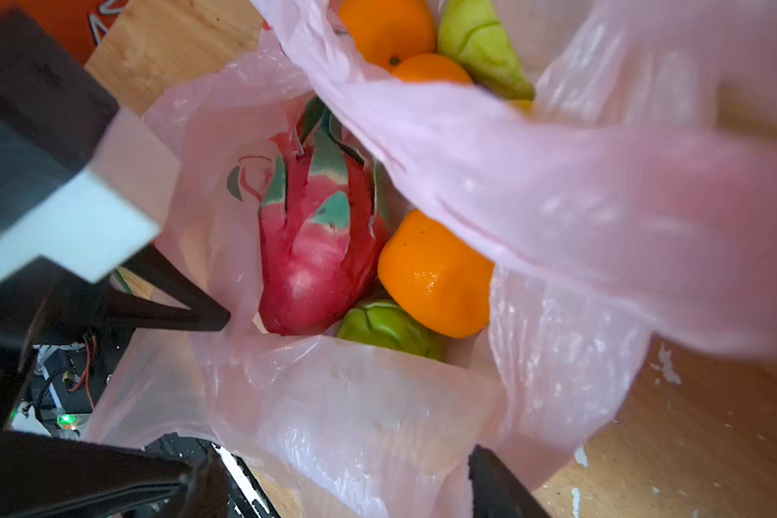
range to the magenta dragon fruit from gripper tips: 12.2 cm.
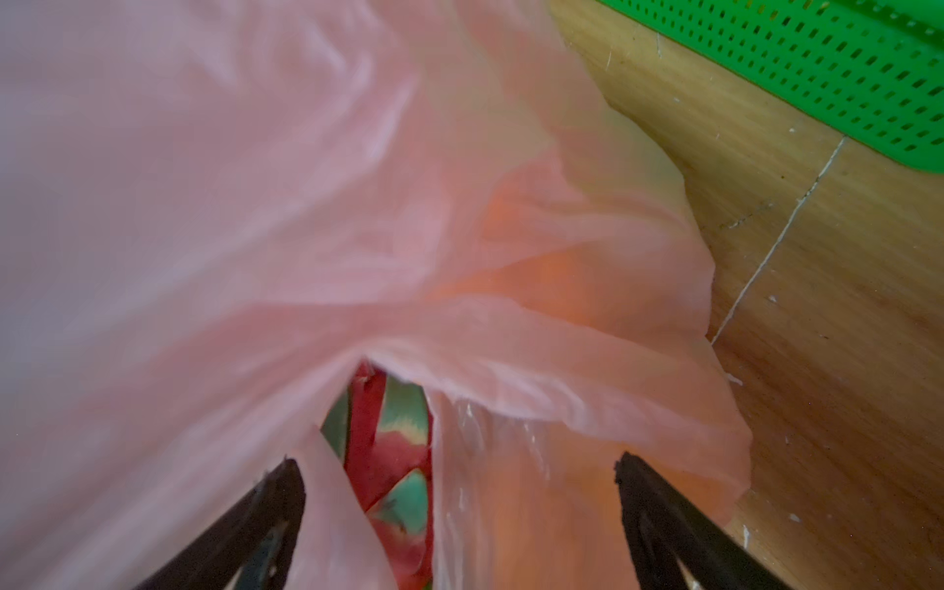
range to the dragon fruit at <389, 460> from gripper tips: 6.7 cm.
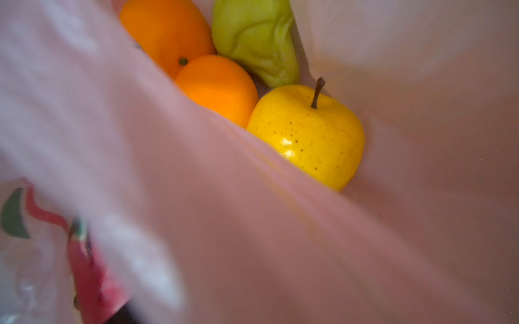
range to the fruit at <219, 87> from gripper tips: 10.0 cm.
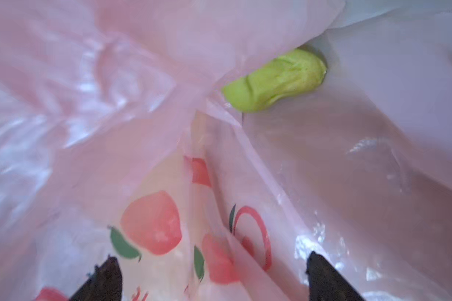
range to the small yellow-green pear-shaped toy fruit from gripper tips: 14.7 cm.
